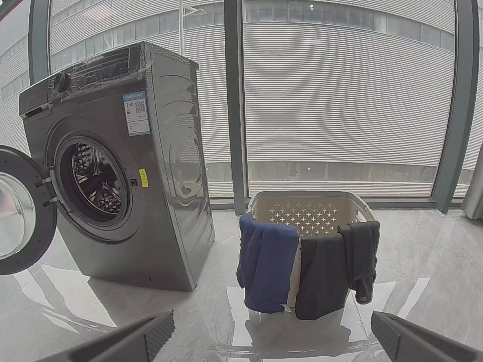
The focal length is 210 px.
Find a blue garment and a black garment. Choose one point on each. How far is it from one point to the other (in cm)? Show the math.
Blue garment: pixel (267, 245), depth ≈ 54.1 cm
Black garment: pixel (360, 237), depth ≈ 53.8 cm
Offset across the image ≈ 24.9 cm
Depth offset = 54.1 - 53.8 = 0.3 cm
Straight-line distance = √(offset across the image² + depth offset²) = √(24.9² + 0.3²) = 24.9 cm
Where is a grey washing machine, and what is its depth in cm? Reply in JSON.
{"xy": [112, 128], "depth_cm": 48.3}
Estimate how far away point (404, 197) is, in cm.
147.9
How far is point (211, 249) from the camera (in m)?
1.036
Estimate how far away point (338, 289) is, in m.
0.591
